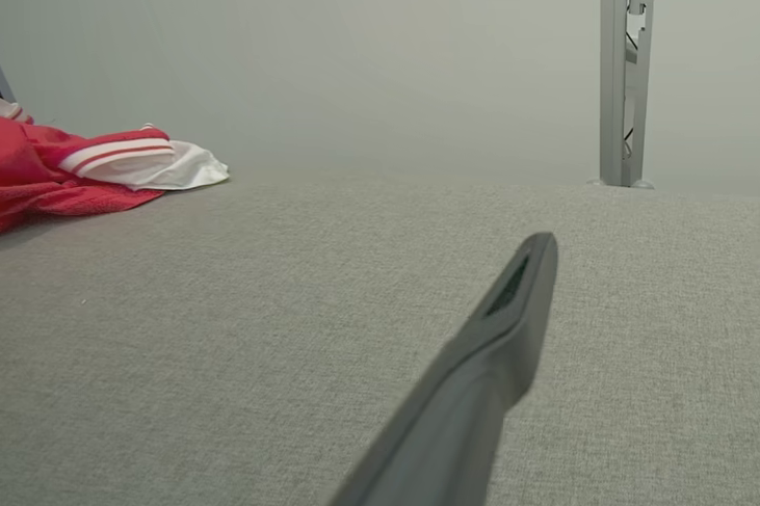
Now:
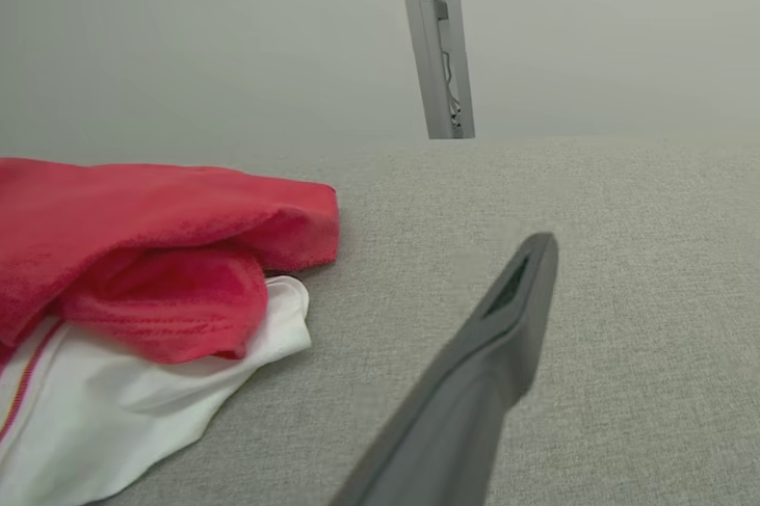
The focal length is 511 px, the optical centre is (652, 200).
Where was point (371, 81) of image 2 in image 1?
[557, 120]
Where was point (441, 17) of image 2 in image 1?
[629, 63]
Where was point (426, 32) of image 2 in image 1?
[613, 78]
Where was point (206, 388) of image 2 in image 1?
hidden
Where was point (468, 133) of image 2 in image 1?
[635, 176]
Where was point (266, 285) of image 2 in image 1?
hidden
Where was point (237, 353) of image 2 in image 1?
hidden
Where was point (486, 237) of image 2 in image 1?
[694, 314]
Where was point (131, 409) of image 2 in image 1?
hidden
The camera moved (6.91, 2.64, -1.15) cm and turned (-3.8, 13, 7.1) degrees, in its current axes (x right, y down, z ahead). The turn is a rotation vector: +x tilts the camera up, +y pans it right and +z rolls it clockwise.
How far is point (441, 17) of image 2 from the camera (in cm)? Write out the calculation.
In image 1: (629, 63)
Lens distortion: small
Corrected for the turn = (629, 63) rotated by (3.8, -13, -7.1) degrees = (488, 31)
Disparity in x = 488 − 441 = 47 px
Pixels from centre = 488 − 652 = -164 px
Depth = (focal length × move right − pixels from centre × move ahead) / disparity = (511 × 6.91 − (-164) × (-1.15)) / 47 = (3531.01 − 188.6) / 47 = 3342.41 / 47 = 71.1 cm
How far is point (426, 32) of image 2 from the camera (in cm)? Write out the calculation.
In image 1: (613, 78)
Lens distortion: small
Corrected for the turn = (613, 78) rotated by (3.8, -13, -7.1) degrees = (472, 48)
Disparity in x = 472 − 426 = 46 px
Pixels from centre = 472 − 652 = -180 px
Depth = (focal length × move right − pixels from centre × move ahead) / disparity = (511 × 6.91 − (-180) × (-1.15)) / 46 = (3531.01 − 207) / 46 = 3324.01 / 46 = 72.3 cm
